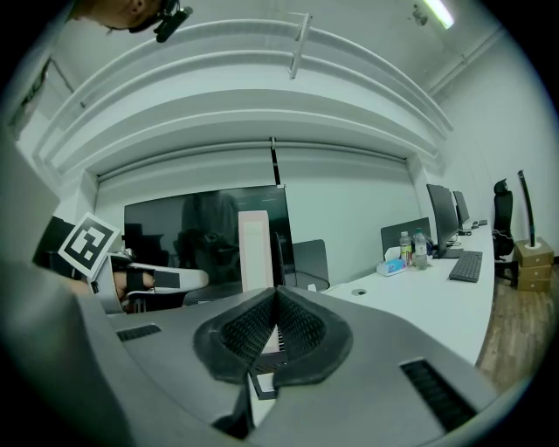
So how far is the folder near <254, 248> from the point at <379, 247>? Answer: 48.0 inches
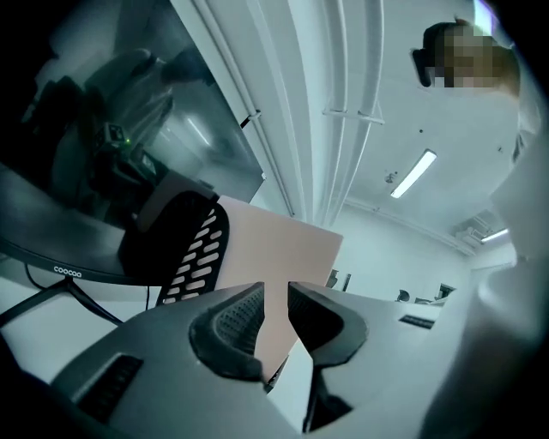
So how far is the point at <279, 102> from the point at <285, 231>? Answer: 33.8 inches
